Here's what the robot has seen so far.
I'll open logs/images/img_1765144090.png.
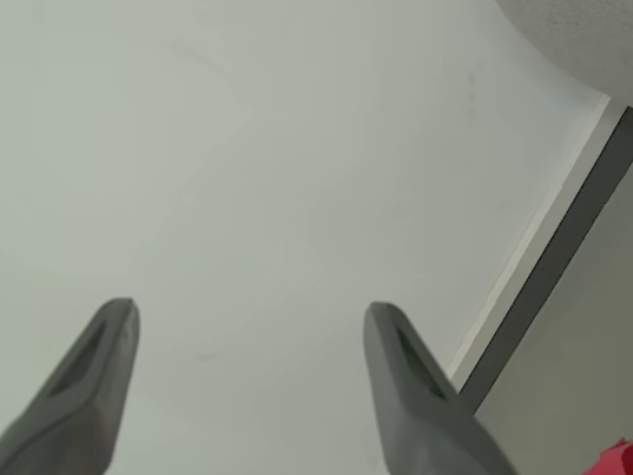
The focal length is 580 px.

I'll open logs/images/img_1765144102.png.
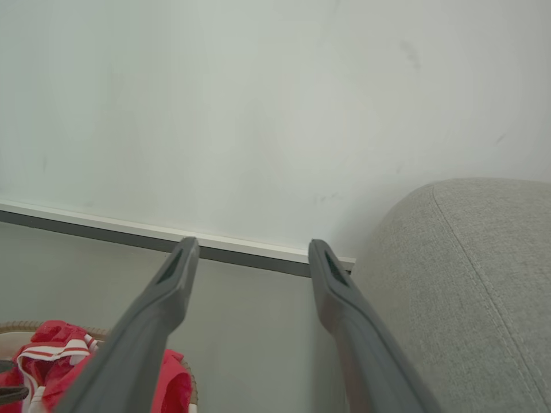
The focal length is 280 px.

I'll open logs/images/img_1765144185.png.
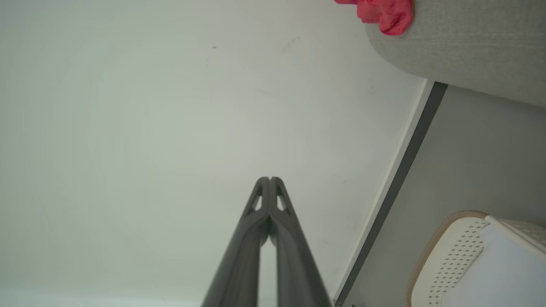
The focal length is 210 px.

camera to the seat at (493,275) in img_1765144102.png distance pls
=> 0.201m
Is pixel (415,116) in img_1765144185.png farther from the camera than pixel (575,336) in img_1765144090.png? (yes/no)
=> No
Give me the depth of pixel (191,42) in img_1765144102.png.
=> 0.404m
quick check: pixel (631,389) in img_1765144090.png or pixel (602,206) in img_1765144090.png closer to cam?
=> Pixel (631,389) in img_1765144090.png
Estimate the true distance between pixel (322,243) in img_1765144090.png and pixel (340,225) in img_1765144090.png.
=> 0.027m
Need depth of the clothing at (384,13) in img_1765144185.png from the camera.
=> 0.233m
